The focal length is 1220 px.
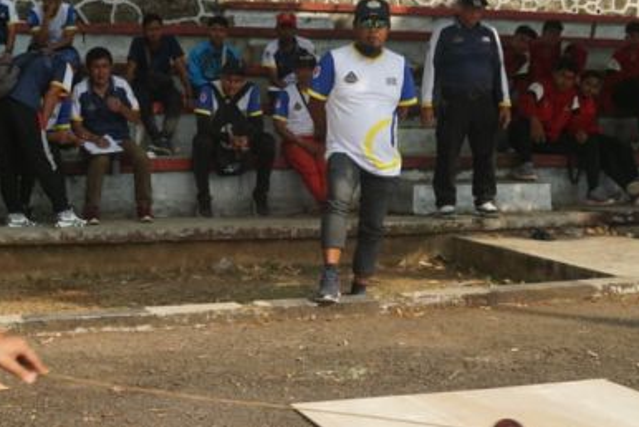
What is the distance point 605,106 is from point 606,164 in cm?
99

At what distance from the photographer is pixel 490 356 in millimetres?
6968

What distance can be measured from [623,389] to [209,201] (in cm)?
589

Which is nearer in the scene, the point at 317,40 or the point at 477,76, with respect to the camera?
the point at 477,76

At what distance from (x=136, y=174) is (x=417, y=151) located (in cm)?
337

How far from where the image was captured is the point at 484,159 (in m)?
11.4

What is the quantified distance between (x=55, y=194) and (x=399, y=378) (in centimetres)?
491

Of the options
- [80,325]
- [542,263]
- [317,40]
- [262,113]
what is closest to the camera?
[80,325]

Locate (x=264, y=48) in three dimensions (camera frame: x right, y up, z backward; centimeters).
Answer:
(-64, 190, -1406)

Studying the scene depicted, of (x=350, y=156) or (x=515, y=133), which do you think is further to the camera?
(x=515, y=133)

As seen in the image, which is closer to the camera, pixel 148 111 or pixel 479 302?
pixel 479 302

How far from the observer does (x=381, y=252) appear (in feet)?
35.3

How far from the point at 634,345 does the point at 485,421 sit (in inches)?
82.5

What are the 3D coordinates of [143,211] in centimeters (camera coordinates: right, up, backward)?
(-160, 2, -1101)

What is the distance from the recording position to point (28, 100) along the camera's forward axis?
1038cm

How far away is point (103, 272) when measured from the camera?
398 inches

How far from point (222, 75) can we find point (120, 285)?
2.87m

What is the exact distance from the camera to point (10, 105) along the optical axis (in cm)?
1039

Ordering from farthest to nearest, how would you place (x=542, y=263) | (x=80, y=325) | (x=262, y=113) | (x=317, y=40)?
(x=317, y=40)
(x=262, y=113)
(x=542, y=263)
(x=80, y=325)

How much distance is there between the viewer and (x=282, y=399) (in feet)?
19.5

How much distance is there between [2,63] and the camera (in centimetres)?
1050

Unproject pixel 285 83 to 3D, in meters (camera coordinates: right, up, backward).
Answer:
(-0.34, 1.31, -12.26)

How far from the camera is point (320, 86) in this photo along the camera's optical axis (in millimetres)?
8113
